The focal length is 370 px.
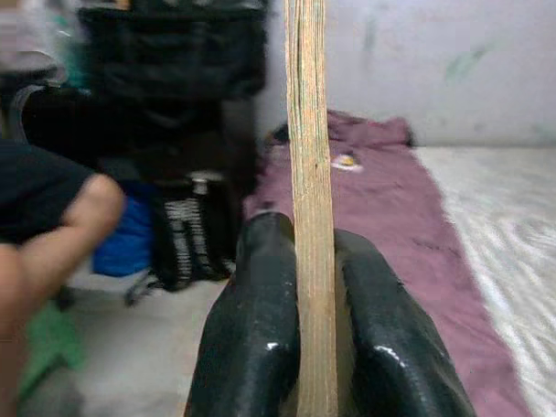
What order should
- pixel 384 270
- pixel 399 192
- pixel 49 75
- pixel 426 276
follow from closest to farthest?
pixel 384 270
pixel 426 276
pixel 399 192
pixel 49 75

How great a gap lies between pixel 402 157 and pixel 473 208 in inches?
11.20

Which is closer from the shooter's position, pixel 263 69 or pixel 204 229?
pixel 263 69

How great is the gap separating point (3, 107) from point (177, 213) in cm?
55.7

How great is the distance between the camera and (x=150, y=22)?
0.895 metres

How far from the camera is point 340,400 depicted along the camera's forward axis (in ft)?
0.245

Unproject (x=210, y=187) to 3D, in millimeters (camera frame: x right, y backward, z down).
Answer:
(-208, -1150, -64)

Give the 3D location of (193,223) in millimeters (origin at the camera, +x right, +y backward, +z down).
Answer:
(-271, -1190, 48)

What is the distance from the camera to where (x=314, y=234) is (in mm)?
79

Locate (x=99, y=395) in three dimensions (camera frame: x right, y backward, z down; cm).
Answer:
(-45.0, -93.3, 47.1)

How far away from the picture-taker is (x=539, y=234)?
78.8 centimetres

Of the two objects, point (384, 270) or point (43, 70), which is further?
point (43, 70)

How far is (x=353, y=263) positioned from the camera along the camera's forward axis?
0.075m

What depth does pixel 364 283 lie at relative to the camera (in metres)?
0.069

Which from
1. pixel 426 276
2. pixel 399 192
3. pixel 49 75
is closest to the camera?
pixel 426 276

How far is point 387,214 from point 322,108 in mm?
795

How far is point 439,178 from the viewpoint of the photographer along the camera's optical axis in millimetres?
1058

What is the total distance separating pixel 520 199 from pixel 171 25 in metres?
0.963

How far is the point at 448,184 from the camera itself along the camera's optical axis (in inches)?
40.32

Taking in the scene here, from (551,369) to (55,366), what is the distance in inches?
43.74

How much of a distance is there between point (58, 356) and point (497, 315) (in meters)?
1.017

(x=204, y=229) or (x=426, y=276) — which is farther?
(x=204, y=229)

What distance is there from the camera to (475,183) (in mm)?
1022
